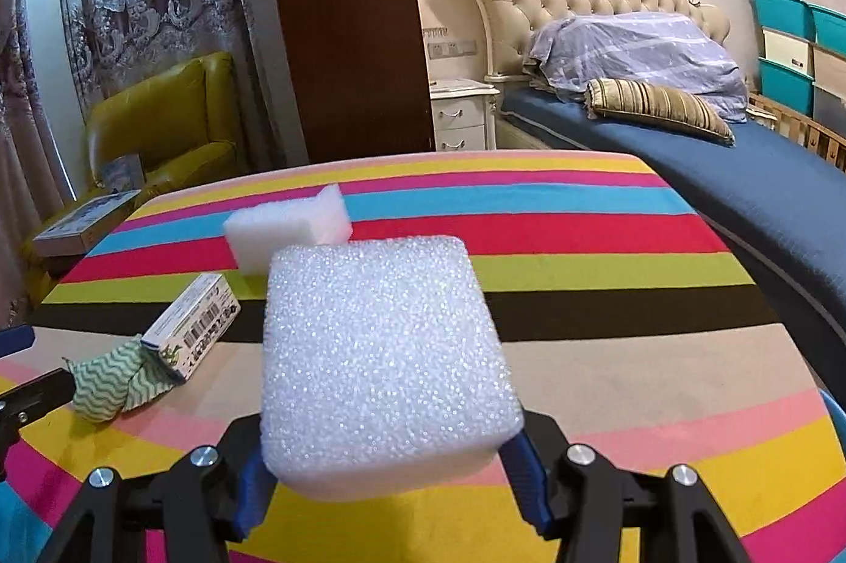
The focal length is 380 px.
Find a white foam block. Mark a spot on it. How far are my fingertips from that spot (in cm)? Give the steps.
Where the fingertips would meet: pixel (397, 394), depth ≈ 12.9 cm
White foam block: pixel (382, 364), depth ≈ 8.3 cm
Forward = object depth - fingertip depth = 8.3 - 12.9 = -4.6 cm
Right of the fingertips ≈ -0.4 cm
Down from the fingertips ≈ -2.0 cm
Distance = √(forward² + right² + down²) = √((-4.6)² + (-0.4)² + (-2.0)²) = 5.0 cm
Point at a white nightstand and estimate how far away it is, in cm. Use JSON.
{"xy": [462, 110], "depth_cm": 143.6}
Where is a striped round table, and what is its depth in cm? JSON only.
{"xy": [608, 279], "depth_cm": 22.0}
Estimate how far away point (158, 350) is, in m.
0.18
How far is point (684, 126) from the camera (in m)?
0.83
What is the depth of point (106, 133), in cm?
120.7
